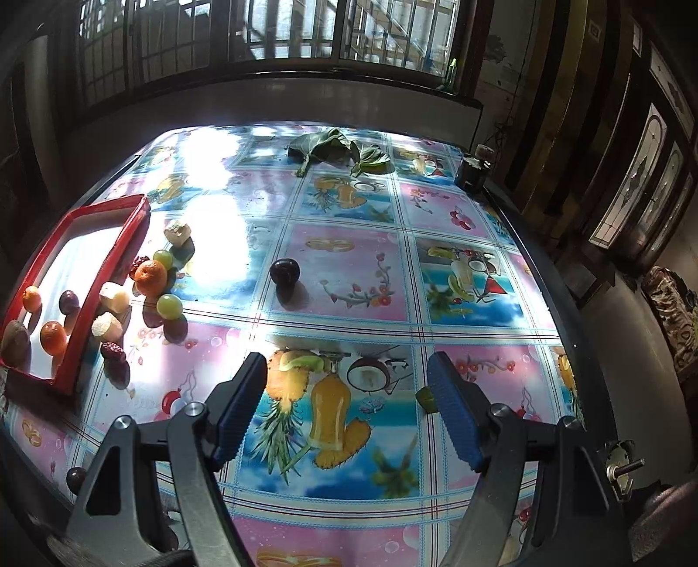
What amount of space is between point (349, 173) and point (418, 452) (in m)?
0.406

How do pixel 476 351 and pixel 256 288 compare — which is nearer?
pixel 476 351

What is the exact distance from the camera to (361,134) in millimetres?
521

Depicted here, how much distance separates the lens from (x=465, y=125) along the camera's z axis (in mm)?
1129

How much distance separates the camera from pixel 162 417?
0.151m

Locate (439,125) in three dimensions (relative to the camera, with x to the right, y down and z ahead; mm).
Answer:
(486, -837, 1143)

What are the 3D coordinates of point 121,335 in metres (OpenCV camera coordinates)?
(-0.214, 0.046, 0.187)

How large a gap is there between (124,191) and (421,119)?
129.7 centimetres

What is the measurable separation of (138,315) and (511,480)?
0.294 meters

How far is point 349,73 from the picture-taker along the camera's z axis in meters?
0.954

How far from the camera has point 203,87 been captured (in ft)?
3.009

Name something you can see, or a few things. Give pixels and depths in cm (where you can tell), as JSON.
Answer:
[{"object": "desk", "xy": [349, 284], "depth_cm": 26.0}, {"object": "red tray", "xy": [107, 249]}, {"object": "lone plum", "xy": [285, 271], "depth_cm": 23.7}]

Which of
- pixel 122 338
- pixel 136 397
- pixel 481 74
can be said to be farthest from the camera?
pixel 481 74

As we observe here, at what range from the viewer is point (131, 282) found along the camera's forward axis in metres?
0.229

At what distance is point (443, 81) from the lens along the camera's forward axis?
3.366 feet

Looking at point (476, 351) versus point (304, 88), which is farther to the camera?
point (304, 88)

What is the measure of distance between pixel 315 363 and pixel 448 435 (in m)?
0.118

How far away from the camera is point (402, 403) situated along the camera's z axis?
0.611ft
